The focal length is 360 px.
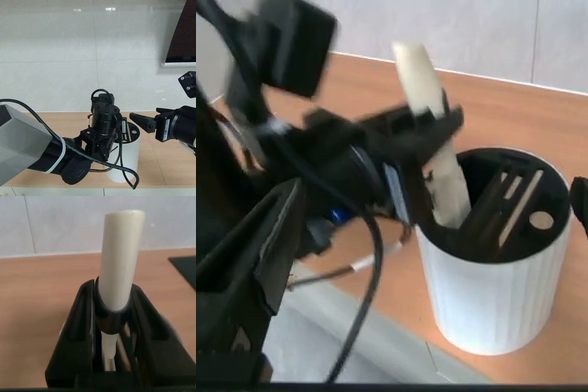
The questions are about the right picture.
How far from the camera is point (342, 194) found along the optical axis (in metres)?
0.253

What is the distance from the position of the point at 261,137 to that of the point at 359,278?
0.336 metres

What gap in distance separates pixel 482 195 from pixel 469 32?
1.719 ft

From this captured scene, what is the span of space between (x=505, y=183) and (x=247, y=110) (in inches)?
10.14

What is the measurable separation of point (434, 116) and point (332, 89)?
28.92 inches

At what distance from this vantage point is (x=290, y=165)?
244mm

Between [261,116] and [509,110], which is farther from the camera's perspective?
[509,110]

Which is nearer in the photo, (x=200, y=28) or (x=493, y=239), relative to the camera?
(x=493, y=239)

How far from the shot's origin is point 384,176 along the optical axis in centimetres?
25.1

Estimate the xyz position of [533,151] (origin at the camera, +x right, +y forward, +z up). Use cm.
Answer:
(25.8, 62.9, 8.2)

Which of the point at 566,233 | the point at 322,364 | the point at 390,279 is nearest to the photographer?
the point at 566,233

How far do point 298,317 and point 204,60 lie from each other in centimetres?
97.1

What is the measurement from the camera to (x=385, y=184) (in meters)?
0.255

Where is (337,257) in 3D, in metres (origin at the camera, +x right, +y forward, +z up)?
(-0.086, 0.568, -0.097)

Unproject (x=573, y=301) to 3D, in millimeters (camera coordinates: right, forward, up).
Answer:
(229, 431, -133)

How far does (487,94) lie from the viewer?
79.4cm

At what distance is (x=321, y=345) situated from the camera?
4.425 feet

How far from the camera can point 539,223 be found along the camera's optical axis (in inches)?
13.28

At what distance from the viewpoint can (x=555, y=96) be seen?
72.8 centimetres

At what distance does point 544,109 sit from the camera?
2.336 ft

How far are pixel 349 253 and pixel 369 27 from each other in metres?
0.620

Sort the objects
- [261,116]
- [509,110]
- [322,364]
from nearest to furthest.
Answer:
[261,116]
[509,110]
[322,364]

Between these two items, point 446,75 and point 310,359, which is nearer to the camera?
point 446,75
